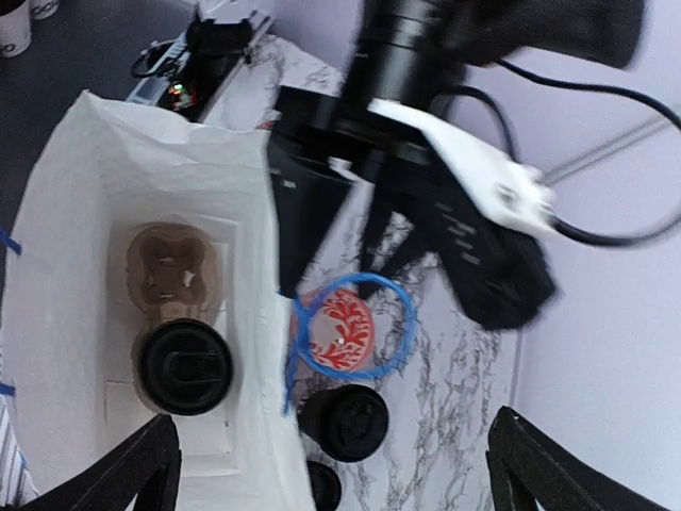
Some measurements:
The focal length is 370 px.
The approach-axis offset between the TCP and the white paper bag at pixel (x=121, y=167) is 0.201 meters.
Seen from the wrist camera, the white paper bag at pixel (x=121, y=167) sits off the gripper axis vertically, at 0.037 meters up.
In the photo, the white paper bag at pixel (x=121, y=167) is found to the left of the gripper.
